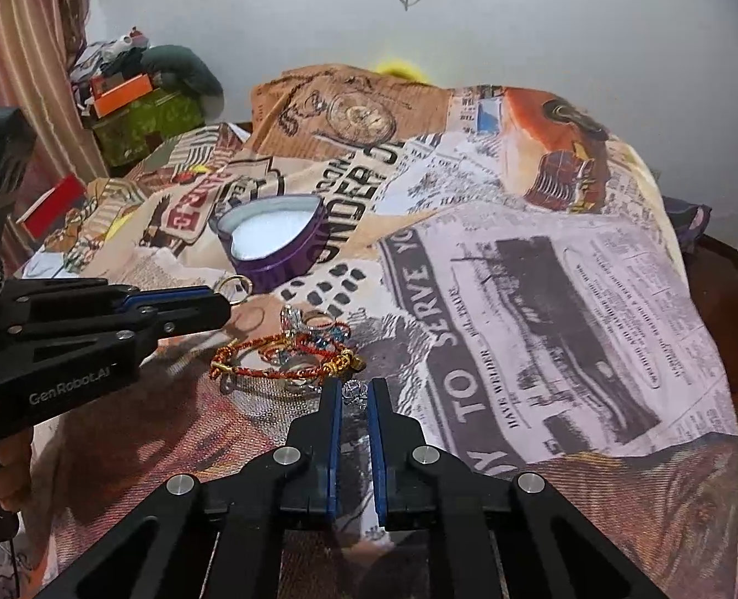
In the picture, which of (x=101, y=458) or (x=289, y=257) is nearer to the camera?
(x=101, y=458)

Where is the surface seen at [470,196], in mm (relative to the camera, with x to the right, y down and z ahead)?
(91, -92, 286)

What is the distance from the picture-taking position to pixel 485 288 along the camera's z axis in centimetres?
20.8

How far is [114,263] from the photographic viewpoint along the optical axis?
339mm

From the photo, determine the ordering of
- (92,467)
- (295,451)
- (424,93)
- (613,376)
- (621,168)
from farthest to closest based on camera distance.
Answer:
(424,93) > (621,168) > (613,376) > (92,467) > (295,451)

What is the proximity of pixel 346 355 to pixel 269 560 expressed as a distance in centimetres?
12.0

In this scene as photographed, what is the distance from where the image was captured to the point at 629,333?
0.184 meters

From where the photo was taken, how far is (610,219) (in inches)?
11.34

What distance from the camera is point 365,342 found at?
0.176m

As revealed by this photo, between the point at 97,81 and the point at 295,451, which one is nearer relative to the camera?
the point at 295,451

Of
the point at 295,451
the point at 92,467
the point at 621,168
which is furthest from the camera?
the point at 621,168

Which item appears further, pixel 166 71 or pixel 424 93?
pixel 166 71

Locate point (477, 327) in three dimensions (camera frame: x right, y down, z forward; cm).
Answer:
(6.1, 1.5, 18.4)

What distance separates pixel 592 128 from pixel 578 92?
32.81 inches

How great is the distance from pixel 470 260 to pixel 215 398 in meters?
0.176

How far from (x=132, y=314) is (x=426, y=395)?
132mm

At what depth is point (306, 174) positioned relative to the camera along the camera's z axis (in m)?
0.363

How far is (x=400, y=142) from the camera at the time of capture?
0.399m

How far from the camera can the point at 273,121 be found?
53.8 centimetres

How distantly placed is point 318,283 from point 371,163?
0.226 metres

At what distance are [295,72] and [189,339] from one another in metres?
0.668

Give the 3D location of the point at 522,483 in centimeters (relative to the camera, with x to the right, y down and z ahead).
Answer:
(3.7, 4.3, 6.6)

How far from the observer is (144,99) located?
42.45 inches
